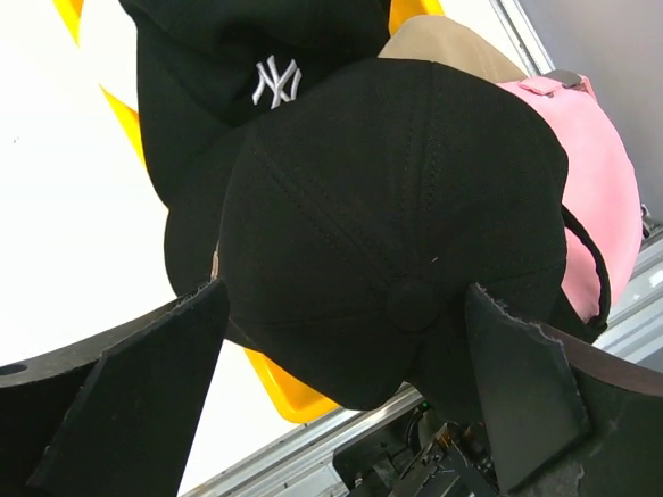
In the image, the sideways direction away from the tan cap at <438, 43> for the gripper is left.
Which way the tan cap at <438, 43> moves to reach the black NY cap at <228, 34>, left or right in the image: left.
